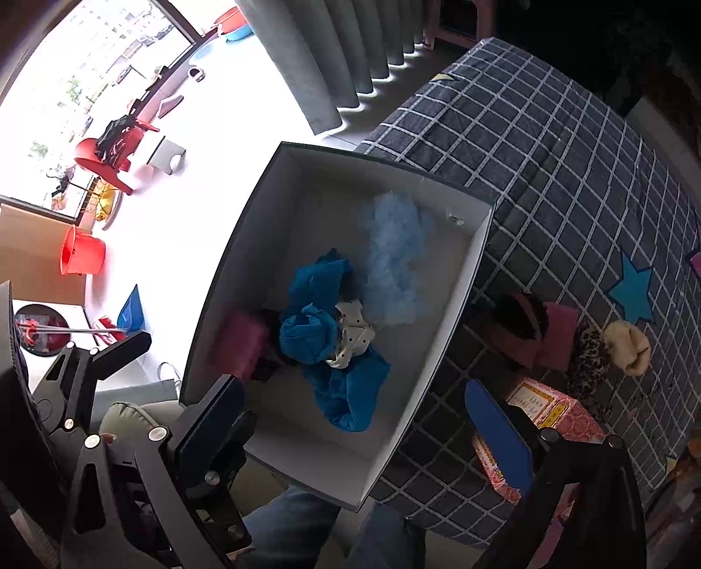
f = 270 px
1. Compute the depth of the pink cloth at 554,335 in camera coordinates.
Approx. 8.9 inches.
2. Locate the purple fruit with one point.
Not in frame.
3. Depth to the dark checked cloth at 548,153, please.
Approx. 10.1 inches.
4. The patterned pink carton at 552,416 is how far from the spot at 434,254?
Approx. 7.8 inches.
